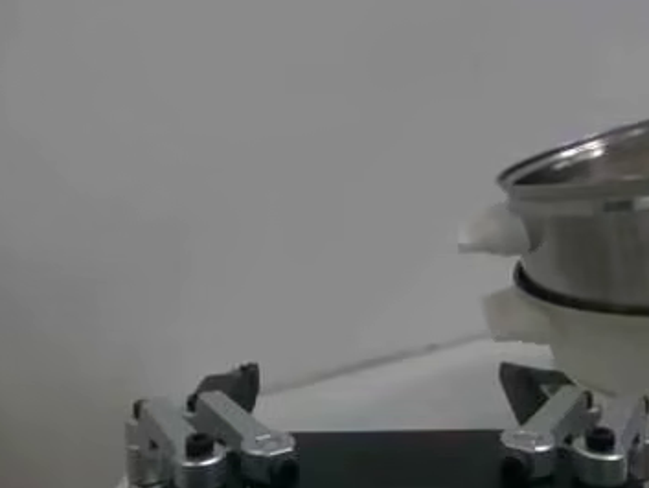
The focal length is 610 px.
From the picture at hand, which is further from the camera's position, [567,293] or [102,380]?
[102,380]

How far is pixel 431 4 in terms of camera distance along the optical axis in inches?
26.29

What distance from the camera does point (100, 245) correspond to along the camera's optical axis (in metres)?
0.737

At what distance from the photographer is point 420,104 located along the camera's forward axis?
689 mm

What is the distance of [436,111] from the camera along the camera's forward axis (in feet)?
2.265

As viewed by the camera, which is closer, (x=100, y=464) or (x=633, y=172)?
(x=633, y=172)

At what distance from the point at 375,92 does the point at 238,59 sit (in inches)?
6.34

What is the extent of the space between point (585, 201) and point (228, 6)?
50.8cm

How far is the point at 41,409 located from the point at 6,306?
0.458ft

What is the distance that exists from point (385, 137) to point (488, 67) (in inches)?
5.50

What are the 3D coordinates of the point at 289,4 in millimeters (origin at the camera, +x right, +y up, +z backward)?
(-38, 267, -675)

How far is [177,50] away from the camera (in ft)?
2.264

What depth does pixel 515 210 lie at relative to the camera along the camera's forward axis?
0.365 metres

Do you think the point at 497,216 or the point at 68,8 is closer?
the point at 497,216

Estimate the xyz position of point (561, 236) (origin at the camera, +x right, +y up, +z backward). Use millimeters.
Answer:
(130, 4, -328)

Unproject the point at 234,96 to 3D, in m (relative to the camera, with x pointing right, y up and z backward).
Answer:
(-0.102, 0.169, -0.697)

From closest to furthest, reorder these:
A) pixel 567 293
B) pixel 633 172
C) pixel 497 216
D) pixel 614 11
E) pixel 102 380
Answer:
1. pixel 567 293
2. pixel 497 216
3. pixel 633 172
4. pixel 614 11
5. pixel 102 380

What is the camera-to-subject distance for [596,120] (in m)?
0.684

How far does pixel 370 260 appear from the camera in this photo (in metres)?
0.727

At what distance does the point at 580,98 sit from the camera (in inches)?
26.75

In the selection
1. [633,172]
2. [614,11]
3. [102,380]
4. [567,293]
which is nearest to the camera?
[567,293]

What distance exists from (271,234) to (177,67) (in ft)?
0.719

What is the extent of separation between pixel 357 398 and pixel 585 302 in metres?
0.386
